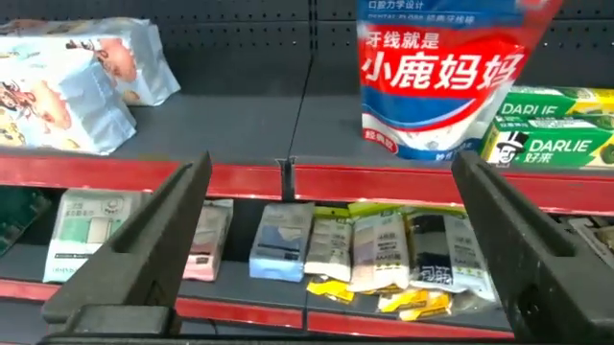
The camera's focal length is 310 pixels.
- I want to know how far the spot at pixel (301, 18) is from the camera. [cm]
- ~53.7 cm
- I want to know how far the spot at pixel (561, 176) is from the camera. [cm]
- ~31.4 cm
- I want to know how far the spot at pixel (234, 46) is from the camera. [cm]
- ~58.2 cm
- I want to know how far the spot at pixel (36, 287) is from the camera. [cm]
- ~71.6 cm
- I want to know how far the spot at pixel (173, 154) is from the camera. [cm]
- ~37.1 cm
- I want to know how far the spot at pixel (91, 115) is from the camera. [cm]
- ~35.0 cm
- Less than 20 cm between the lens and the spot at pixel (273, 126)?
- no
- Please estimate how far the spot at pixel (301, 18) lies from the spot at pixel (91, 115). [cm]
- ~35.8 cm
